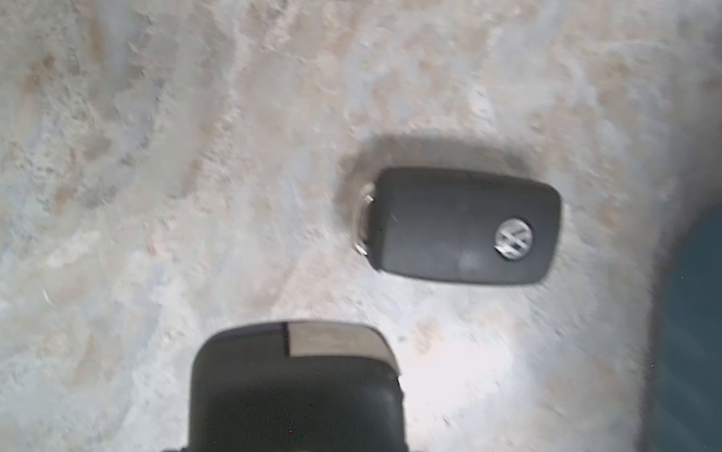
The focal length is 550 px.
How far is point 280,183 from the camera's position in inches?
6.67

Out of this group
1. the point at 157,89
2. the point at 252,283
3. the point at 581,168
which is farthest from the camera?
the point at 581,168

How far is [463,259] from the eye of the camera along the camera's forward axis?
6.99 inches

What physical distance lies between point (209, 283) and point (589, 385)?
149mm

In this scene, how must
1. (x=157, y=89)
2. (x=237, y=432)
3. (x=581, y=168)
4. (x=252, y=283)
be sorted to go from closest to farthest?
(x=237, y=432)
(x=157, y=89)
(x=252, y=283)
(x=581, y=168)

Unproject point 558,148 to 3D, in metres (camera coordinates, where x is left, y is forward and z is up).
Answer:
(-0.067, 0.194, 0.026)

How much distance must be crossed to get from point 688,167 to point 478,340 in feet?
0.317

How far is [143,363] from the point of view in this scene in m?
0.172

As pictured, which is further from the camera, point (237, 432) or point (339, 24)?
point (339, 24)

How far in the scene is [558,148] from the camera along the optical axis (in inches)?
7.64

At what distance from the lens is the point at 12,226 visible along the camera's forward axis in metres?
0.150

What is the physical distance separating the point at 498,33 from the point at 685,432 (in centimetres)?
14.5

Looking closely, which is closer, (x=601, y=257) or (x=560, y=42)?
(x=560, y=42)

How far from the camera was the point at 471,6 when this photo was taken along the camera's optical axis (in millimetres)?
172

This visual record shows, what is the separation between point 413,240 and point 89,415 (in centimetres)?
11.4

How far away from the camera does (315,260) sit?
0.590ft

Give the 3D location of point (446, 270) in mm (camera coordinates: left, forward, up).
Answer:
(-26, 178, -12)

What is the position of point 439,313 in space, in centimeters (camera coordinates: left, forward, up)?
(-2.6, 19.8, -2.7)

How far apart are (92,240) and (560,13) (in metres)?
0.163

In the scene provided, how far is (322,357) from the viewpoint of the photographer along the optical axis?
0.082 m

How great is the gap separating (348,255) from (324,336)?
9.7 centimetres

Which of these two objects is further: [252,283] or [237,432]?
[252,283]

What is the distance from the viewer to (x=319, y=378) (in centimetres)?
8.0
